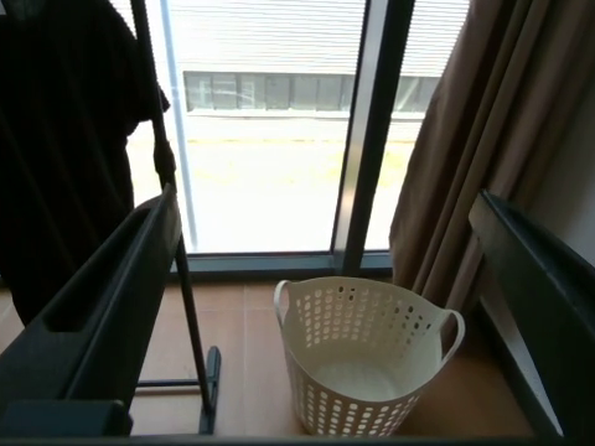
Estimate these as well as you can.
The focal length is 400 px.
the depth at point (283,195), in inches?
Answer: 59.3 inches from the camera.
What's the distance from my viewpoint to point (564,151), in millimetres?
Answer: That's 1061 millimetres.
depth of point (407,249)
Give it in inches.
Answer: Approximately 54.7 inches.
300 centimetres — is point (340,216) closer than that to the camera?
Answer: yes
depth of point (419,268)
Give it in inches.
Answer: Roughly 56.0 inches from the viewpoint.
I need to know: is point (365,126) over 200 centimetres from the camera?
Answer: no
